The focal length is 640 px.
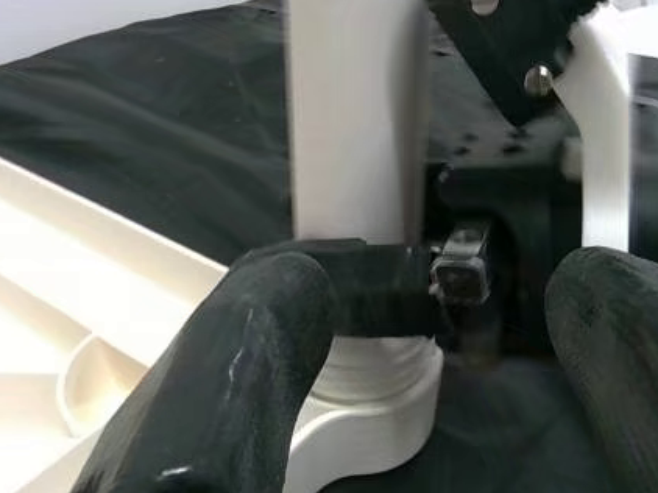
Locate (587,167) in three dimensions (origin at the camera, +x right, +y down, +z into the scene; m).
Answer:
(0.056, -0.017, 0.132)

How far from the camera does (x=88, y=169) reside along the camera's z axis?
1.159ft

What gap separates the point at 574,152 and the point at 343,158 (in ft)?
0.184

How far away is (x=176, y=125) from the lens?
40.2 cm

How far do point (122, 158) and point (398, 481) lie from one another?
9.85 inches

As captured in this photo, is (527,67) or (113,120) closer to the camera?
(527,67)

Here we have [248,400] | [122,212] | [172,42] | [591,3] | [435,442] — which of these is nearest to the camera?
[248,400]

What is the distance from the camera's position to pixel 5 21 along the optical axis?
50.9cm

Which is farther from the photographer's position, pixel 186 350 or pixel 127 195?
pixel 127 195

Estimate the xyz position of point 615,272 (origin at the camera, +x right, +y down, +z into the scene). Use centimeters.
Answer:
(3.8, 0.3, 8.0)

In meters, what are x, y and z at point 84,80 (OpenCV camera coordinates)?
(-0.172, -0.117, 0.457)

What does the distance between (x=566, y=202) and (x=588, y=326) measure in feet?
0.202

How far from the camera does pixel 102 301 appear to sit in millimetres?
235

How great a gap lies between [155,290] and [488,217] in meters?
0.139

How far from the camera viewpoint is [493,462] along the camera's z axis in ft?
0.654

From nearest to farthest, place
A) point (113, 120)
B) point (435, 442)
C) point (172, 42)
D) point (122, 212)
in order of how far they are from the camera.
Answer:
point (435, 442) → point (122, 212) → point (113, 120) → point (172, 42)

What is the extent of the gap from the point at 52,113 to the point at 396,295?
1.117 ft

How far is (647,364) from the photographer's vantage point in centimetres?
6.6

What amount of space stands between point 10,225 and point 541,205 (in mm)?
229

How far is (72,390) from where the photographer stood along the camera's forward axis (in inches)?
8.10

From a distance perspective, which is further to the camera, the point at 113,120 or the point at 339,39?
the point at 113,120

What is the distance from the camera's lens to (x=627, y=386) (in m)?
0.071

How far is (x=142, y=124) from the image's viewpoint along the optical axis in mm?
401
